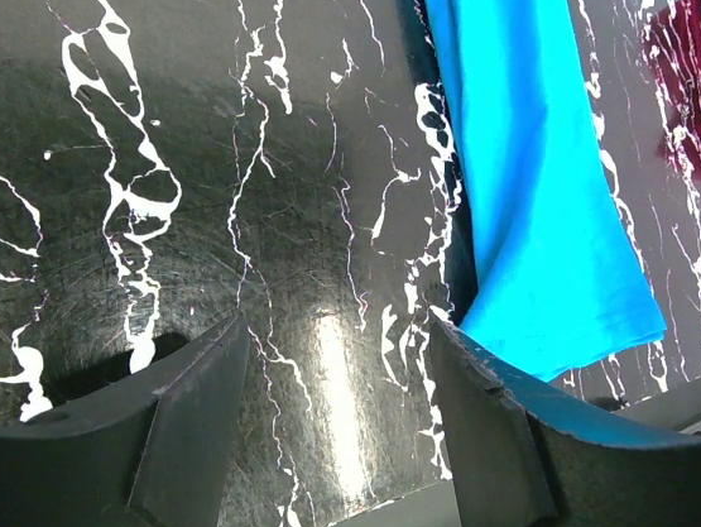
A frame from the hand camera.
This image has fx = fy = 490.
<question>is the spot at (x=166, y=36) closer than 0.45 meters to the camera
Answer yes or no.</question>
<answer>yes</answer>
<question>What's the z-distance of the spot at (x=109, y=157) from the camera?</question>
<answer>~0.173 meters</answer>
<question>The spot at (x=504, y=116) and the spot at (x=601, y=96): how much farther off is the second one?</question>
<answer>~0.102 meters</answer>
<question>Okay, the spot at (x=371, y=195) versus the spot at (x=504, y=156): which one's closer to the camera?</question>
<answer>the spot at (x=371, y=195)</answer>
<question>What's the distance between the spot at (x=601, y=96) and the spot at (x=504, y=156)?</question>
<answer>~0.166 meters</answer>
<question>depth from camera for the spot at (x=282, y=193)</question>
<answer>~0.209 meters</answer>
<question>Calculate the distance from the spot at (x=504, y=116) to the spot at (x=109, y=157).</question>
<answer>~0.205 meters</answer>
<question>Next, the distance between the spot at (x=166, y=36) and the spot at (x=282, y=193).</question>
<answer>~0.076 meters</answer>
